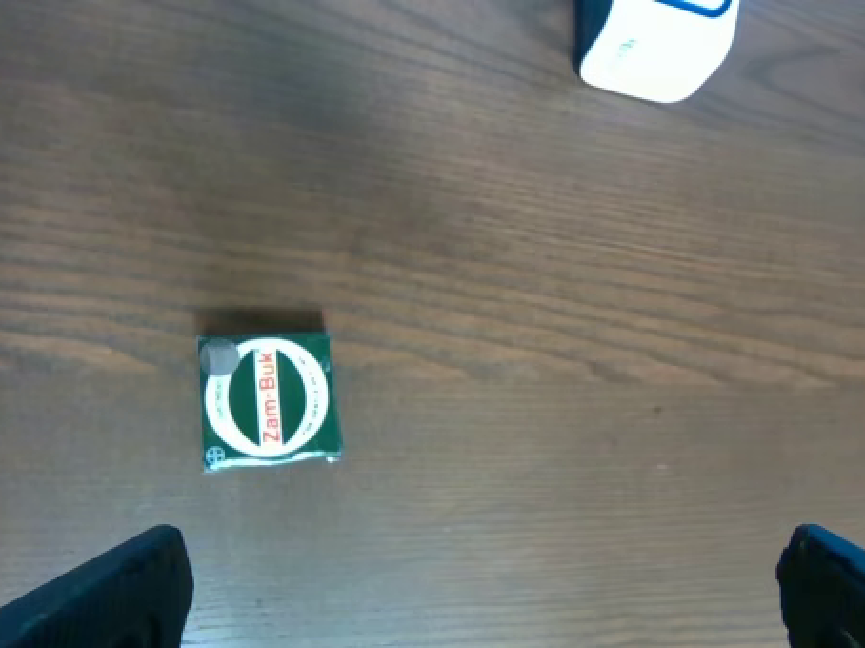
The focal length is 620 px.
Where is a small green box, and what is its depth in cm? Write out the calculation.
Pixel: (269, 403)
Edges: (203, 404), (334, 398)
Size in the image = √((334 − 203)² + (404 − 398)²) = 131 px
Actual size ≈ 6.0 cm
Depth = focal length × actual size / size in the image = 620 × 6.0 / 131 = 28.4 cm
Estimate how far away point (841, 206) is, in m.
0.485
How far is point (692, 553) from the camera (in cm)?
38.8
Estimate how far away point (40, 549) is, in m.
0.273
